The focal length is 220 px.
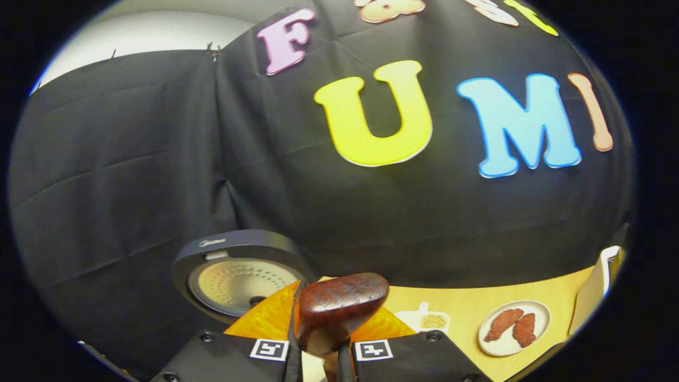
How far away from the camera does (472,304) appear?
0.401 m

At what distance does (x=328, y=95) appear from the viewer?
22.40 inches

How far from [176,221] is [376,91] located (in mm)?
1016

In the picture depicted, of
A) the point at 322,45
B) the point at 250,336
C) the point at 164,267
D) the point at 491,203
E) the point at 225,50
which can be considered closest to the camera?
the point at 250,336

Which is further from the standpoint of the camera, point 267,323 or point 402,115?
point 402,115

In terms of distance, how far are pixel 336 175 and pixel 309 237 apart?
0.902 feet

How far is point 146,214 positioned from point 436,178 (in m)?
1.142

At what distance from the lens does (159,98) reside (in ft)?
2.198

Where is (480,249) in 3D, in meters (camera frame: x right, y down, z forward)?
(0.410, 0.185, 0.484)

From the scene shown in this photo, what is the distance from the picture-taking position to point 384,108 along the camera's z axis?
0.520m

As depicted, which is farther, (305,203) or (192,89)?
(192,89)

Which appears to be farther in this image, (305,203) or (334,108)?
(305,203)

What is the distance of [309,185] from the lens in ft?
2.202

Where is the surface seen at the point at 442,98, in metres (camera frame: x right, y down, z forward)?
(0.279, -0.276, 0.457)

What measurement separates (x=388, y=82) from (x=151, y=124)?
3.459ft

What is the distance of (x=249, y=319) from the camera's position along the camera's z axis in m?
0.079

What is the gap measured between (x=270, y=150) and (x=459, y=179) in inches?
25.46

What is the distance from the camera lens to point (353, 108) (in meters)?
0.545

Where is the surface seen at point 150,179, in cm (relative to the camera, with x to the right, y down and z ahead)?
(-86.0, -7.0, 66.8)

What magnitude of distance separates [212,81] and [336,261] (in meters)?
1.205

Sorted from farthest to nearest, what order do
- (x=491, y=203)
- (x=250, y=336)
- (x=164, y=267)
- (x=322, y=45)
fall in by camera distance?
(x=164, y=267) → (x=322, y=45) → (x=491, y=203) → (x=250, y=336)

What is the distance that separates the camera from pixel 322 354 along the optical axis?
0.070 meters

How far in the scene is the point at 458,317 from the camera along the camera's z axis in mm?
377
